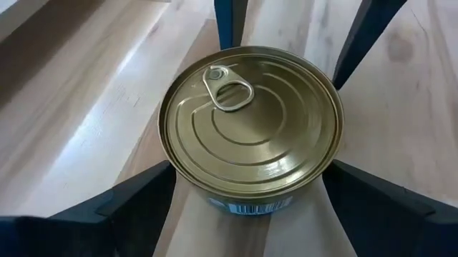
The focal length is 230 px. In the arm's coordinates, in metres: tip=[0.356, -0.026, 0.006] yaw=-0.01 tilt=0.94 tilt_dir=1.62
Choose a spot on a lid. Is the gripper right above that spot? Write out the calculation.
Lid: at (252, 121)
Going straight down, the gripper lands at: (252, 170)
Gap right in the picture ≈ 0.001 m
Gap up in the picture ≈ 0.012 m
Picture right, in the arm's axes = (cos(yaw), sin(yaw)) = (cos(-0.01), sin(-0.01)) = (1.000, -0.010)
Picture up, in the arm's axes = (-sin(yaw), cos(yaw)) = (0.010, 1.000)
Move = gap right × picture right + gap up × picture up = 0.001 × (1.000, -0.010) + 0.012 × (0.010, 1.000) = (0.001, 0.012) m
New position = tip + move = (0.356, -0.026) + (0.001, 0.012) = (0.357, -0.014) m
Distance to move = √(0.001² + 0.012²) = 0.012 m
Lined up (within 0.02 m)? 0.012 < 0.02, so yes
